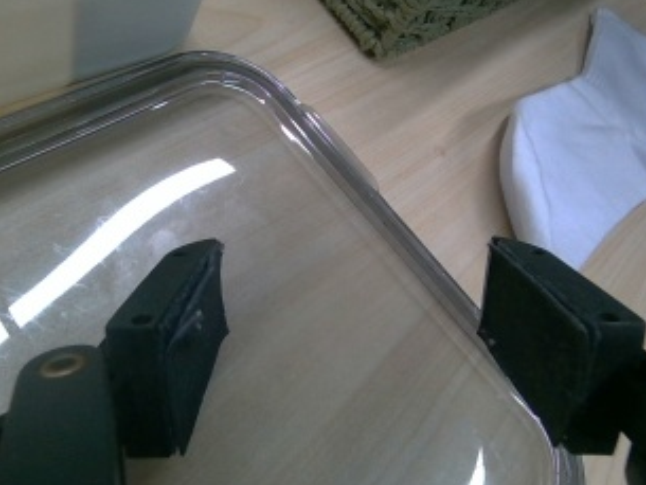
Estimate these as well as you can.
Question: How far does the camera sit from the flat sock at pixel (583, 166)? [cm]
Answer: 25.2 centimeters

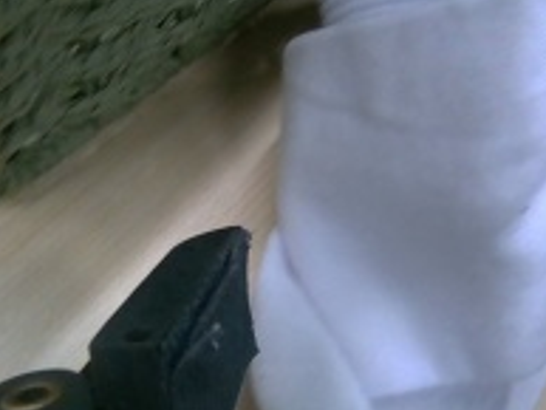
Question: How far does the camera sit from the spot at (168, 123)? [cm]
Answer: 16.3 centimeters

